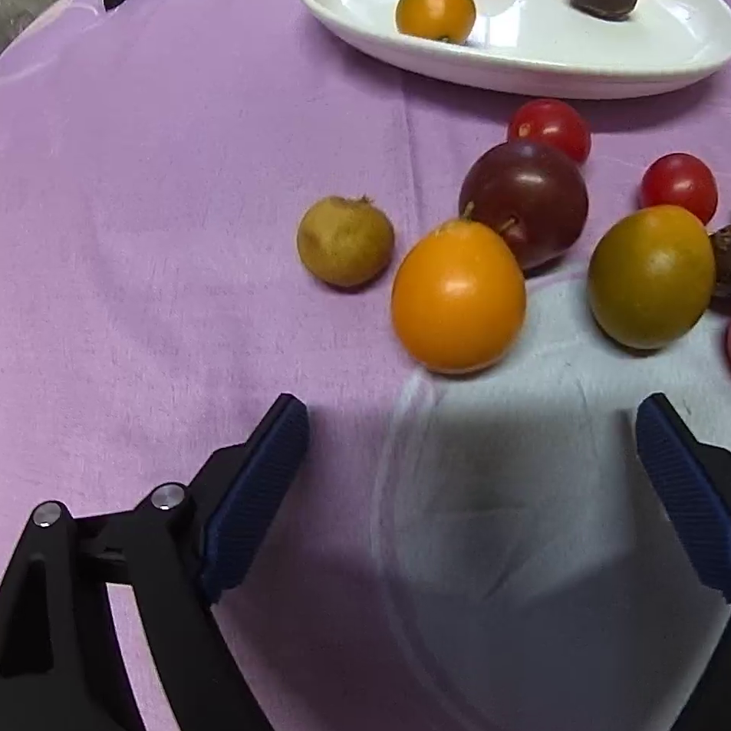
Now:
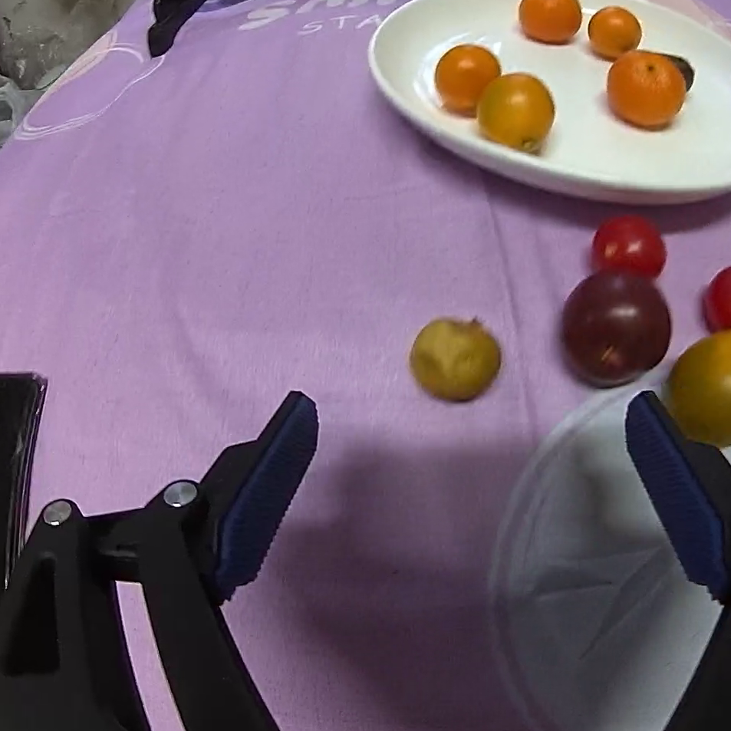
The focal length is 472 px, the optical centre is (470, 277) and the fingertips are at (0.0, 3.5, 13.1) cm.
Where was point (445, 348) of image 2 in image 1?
[327, 222]
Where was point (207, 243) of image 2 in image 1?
[128, 157]
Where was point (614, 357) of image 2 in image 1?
[516, 230]
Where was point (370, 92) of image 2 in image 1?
[302, 17]
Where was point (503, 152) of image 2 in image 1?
[416, 42]
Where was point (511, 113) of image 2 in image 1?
[428, 10]
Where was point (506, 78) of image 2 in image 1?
out of view
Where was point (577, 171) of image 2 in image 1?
[492, 54]
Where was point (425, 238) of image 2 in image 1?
[335, 137]
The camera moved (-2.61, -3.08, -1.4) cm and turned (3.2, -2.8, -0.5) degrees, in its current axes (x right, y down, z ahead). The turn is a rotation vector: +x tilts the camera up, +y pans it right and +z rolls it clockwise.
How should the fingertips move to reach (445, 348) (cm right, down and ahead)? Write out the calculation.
In image 1: (327, 222)
Lens distortion: small
Without the rotation = (327, 222) rotated by (-3.2, 2.8, 0.5) degrees = (353, 248)
Disparity in y = 248 − 348 = -100 px
Pixels from centre = 248 − 277 = -29 px
Depth = (focal length × move down − pixels from centre × move ahead) ÷ disparity = (472 × (-3.08) − (-29) × (-1.4)) ÷ (-100) = (-1453.76 − 40.6) ÷ (-100) = -1494.36 ÷ (-100) = 14.9 cm
Right of the camera = (x − centre x) × depth ÷ focal length = (445 − 470) × 14.9 ÷ 472 = -0.8 cm
Down from the camera = (y − centre y) × depth ÷ focal length = (348 − 277) × 14.9 ÷ 472 = 2.2 cm
Offset = (right, down, depth) − fingertips = (-0.8, 2.2, 14.9) − (0.0, 3.5, 13.1) = (-0.8, -1.3, 1.8) cm
Between the fingers? no
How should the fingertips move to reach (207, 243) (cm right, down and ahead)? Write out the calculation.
In image 1: (128, 157)
Lens distortion: too large to triangulate
Estimated depth ≈ 19.1 cm
Right of the camera ≈ -12.0 cm
Down from the camera ≈ -1.6 cm
Offset = (right, down, depth) − fingertips = (-12.0, -1.6, 19.1) − (0.0, 3.5, 13.1) = (-12.0, -5.1, 6.0) cm
Between the fingers? no
